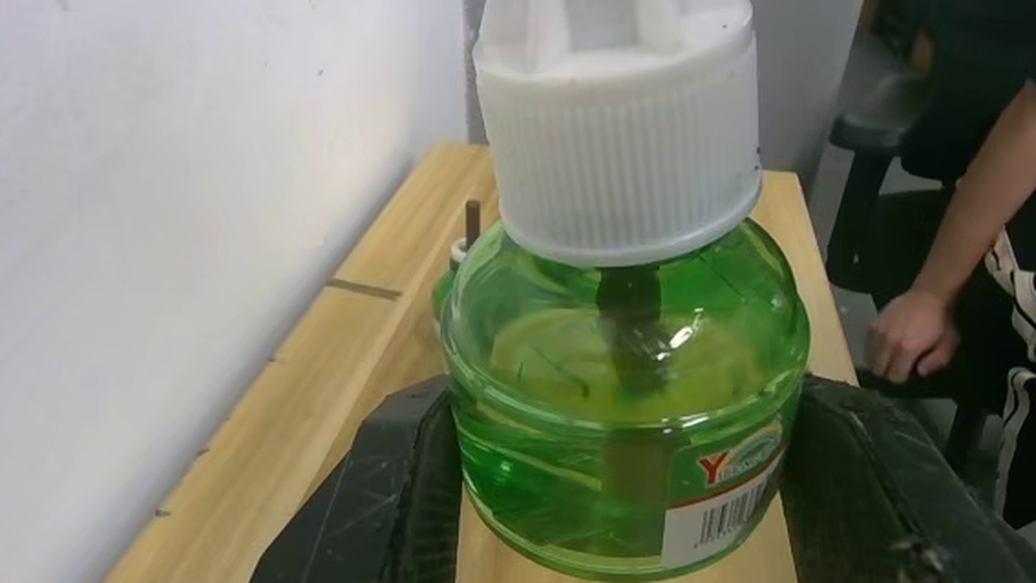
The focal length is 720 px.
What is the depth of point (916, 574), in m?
0.059
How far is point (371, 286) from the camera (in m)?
0.423
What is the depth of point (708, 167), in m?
0.062
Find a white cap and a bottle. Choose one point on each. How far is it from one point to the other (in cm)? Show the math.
White cap: pixel (616, 50), depth: about 5.8 cm
Bottle: pixel (623, 322), depth: about 7.0 cm
Offset in the image plane: about 2.2 cm
Depth offset = 7.0 - 5.8 = 1.2 cm
Total distance = sqrt(offset in the image plane^2 + depth offset^2) = sqrt(2.2^2 + 1.2^2) = 2.5 cm
